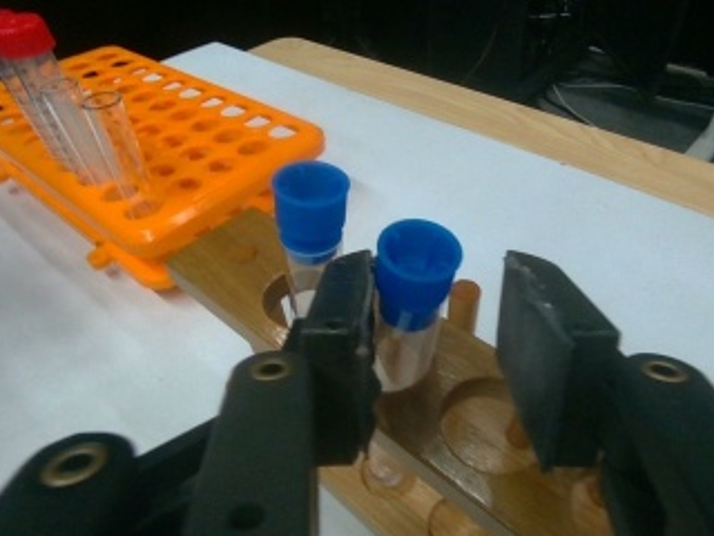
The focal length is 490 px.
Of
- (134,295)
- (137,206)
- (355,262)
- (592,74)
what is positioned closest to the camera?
(355,262)

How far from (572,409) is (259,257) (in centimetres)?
10.1

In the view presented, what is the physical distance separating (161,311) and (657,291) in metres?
0.25

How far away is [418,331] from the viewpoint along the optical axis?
0.09 meters

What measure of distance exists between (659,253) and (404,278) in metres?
0.23

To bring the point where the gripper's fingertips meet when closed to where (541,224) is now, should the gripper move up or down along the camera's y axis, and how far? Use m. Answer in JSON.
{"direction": "up", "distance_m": 0.032}

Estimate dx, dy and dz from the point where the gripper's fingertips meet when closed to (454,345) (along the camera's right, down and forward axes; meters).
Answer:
(0.007, 0.013, 0.006)

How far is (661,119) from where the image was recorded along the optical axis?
1.53m

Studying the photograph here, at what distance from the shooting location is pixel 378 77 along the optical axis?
0.48m

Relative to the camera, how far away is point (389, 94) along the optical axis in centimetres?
44.9

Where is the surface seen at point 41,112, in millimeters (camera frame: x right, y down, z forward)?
(-143, -70, 229)

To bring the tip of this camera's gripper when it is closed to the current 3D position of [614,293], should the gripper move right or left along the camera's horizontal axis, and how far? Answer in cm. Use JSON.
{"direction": "right", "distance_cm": 11.2}

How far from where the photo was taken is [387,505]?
159mm

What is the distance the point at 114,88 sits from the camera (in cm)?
34.2

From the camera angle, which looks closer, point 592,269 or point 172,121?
point 592,269

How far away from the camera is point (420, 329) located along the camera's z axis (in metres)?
0.09

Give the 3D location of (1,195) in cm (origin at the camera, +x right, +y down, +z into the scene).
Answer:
(-23.9, -4.9, 34.1)

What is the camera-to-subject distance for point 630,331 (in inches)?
8.49

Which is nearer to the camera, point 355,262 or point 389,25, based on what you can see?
point 355,262

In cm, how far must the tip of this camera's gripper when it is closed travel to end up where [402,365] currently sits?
1.7

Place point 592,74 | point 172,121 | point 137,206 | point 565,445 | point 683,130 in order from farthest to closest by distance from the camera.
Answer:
point 592,74, point 683,130, point 172,121, point 137,206, point 565,445

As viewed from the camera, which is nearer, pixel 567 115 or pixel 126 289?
pixel 126 289

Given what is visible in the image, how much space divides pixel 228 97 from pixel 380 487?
25.5cm

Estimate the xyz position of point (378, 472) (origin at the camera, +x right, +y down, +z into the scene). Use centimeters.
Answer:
(0.8, 7.0, 16.6)

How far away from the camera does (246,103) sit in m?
0.31

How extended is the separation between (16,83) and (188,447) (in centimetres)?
22.9

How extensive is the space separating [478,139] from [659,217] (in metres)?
0.13
